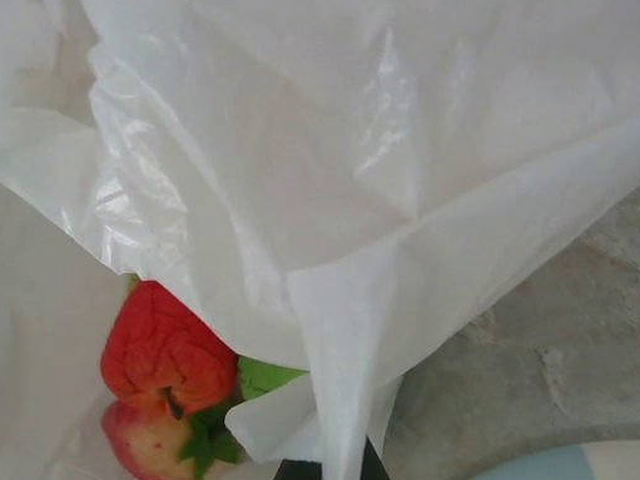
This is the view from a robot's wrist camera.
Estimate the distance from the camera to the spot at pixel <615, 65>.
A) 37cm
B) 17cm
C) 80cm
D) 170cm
B
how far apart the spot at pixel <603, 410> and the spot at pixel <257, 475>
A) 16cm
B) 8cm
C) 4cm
A
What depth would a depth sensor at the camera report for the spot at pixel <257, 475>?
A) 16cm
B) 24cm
B
